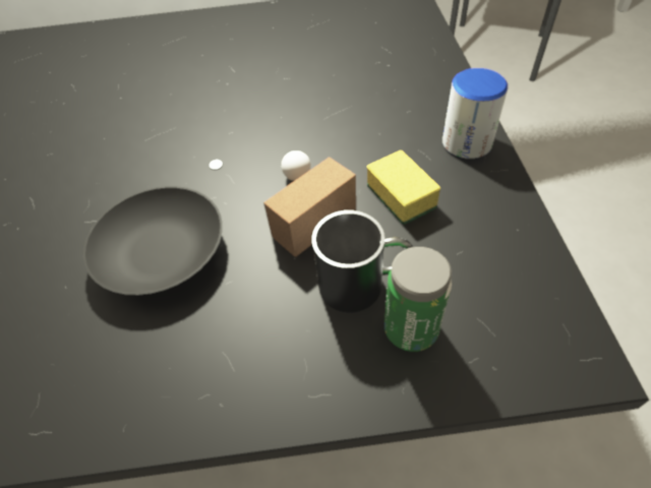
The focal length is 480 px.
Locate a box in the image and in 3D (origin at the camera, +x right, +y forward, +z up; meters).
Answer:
(309, 204), at (-0.019, 0.594, 0.048)

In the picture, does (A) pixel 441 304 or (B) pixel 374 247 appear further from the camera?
(B) pixel 374 247

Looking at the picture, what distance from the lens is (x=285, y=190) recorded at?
0.61 m

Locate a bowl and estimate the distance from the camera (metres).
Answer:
(153, 240), 0.658 metres

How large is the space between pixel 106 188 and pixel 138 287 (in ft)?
0.70

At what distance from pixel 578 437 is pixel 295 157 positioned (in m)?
1.05

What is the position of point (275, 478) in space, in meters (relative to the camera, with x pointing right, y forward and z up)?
(-0.125, 1.197, -0.580)

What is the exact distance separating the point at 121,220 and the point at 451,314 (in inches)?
17.86

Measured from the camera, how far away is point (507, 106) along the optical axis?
2031 millimetres

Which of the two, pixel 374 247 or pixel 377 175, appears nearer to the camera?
pixel 374 247

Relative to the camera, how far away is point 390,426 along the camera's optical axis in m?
0.49

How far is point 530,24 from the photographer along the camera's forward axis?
241.0 centimetres

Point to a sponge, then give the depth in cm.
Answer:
[403, 187], 64.1 cm

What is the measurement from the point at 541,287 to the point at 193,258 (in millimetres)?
437

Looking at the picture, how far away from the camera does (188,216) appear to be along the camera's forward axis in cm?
67.4

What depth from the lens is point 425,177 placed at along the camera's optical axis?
0.65 metres

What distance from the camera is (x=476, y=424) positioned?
493mm

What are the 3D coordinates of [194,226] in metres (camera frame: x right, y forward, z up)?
(-0.180, 0.666, 0.025)

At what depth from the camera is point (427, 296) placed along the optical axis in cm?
44.9

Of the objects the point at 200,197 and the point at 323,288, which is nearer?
the point at 323,288

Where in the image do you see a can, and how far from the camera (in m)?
[474, 112], 0.656 m
